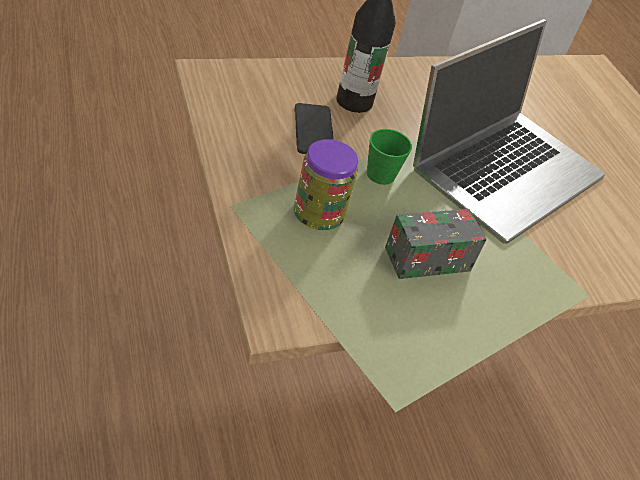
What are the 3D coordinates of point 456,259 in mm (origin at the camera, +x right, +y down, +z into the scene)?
(218, 31, 1161)

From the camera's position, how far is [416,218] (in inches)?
45.10

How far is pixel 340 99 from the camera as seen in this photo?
1.441 meters

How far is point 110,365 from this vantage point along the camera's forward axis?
66.59 inches

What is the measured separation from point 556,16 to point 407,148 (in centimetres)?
120.7

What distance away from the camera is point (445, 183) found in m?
1.322

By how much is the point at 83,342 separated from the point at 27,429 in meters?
0.242

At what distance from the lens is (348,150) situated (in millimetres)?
1150

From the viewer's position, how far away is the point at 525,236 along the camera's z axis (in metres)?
1.281

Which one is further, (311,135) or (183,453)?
(183,453)

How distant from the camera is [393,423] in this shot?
1.719 metres

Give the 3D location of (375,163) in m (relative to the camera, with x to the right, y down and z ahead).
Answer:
(0.097, -0.134, 1.273)

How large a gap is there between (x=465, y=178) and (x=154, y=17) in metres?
1.782

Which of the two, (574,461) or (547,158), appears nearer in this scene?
(547,158)

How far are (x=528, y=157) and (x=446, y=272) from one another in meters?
0.380

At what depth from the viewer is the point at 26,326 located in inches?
67.81

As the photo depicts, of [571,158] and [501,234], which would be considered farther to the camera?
[571,158]
